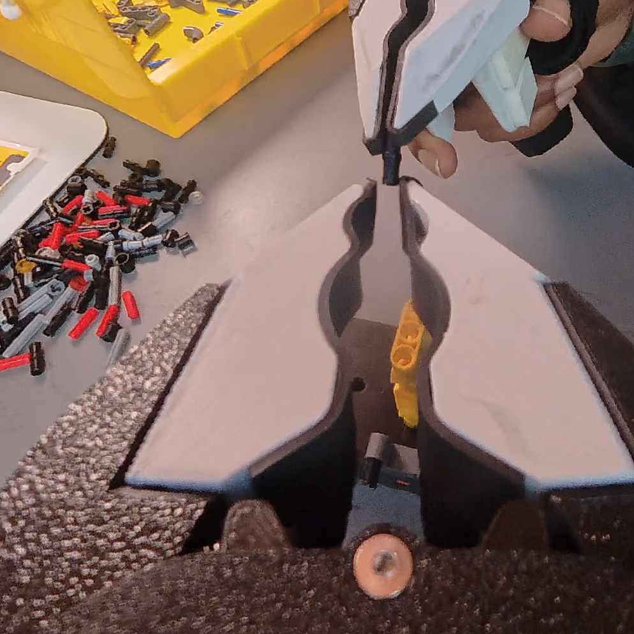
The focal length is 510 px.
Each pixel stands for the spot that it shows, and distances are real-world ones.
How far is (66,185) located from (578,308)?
12.31 inches

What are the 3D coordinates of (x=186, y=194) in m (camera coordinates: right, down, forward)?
(-0.072, -0.073, 0.302)

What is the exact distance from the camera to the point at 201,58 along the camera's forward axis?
0.952 feet

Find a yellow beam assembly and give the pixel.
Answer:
[407,358]

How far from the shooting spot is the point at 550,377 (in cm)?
7.6

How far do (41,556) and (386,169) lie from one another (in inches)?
4.31

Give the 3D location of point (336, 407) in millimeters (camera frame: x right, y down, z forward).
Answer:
(3, 12, 76)

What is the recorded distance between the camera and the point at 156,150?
0.333m

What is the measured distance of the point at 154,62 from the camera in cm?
36.8

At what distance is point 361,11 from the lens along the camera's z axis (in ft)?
0.558

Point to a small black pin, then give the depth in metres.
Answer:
(392,168), 0.138 metres

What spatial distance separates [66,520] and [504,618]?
5.0 cm

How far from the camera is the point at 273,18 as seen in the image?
1.025ft

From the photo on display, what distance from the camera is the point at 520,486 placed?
0.213ft

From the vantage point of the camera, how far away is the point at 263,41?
1.036 feet

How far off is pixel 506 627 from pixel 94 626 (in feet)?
0.125
